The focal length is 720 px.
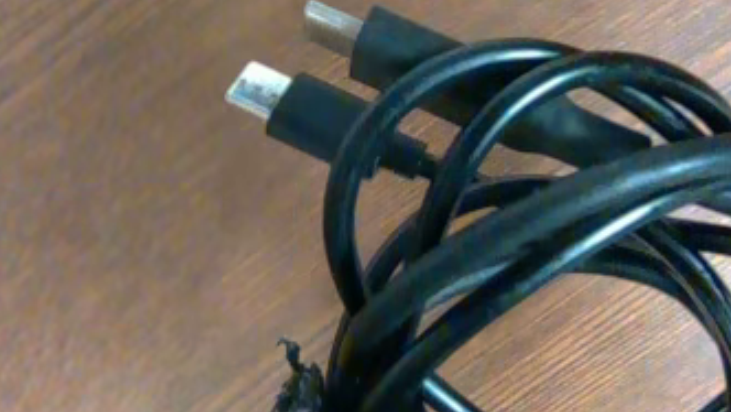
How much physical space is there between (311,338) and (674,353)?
12.5 cm

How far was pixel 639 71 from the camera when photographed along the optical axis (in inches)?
3.60

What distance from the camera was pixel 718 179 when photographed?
0.262ft

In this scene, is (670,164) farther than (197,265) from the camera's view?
No

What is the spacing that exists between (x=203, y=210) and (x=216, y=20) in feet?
0.23

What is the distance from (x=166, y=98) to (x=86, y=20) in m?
0.04

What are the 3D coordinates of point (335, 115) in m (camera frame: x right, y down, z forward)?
(-0.004, -0.012, 0.093)

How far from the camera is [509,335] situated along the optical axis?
0.25 meters

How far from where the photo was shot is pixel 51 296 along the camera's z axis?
10.35 inches

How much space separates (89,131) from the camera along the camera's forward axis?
0.863ft

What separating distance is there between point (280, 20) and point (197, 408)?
14.2cm

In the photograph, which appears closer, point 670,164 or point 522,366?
point 670,164

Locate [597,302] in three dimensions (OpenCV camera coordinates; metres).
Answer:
(0.080, 0.033, 0.249)

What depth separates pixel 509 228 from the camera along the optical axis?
0.08 meters

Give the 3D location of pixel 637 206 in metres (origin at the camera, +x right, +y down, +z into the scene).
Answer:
(0.030, 0.000, 0.080)

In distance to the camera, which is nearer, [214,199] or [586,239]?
[586,239]

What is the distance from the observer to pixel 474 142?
0.09 meters

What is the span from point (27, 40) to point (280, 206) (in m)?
0.12

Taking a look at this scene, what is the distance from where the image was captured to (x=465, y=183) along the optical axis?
0.09 meters

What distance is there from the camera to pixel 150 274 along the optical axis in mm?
260

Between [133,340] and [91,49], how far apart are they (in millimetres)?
108
